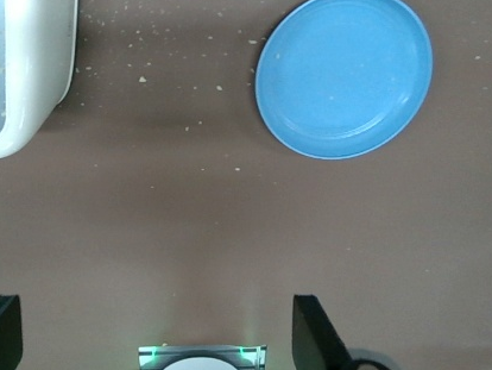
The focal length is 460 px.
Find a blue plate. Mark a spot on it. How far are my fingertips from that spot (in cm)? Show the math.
Where the fingertips would meet: at (159, 304), depth ≈ 16.4 cm
Blue plate: at (344, 71), depth ≈ 52.9 cm
Ahead = object depth - fingertip depth = 52.9 - 16.4 = 36.5 cm
Right of the fingertips ≈ 18.9 cm
Down from the fingertips ≈ -12.9 cm
Straight-line distance = √(ahead² + right² + down²) = √(36.5² + 18.9² + (-12.9)²) = 43.1 cm
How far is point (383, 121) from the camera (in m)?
0.549
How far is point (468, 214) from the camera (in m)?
0.619
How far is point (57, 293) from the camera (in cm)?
64.9
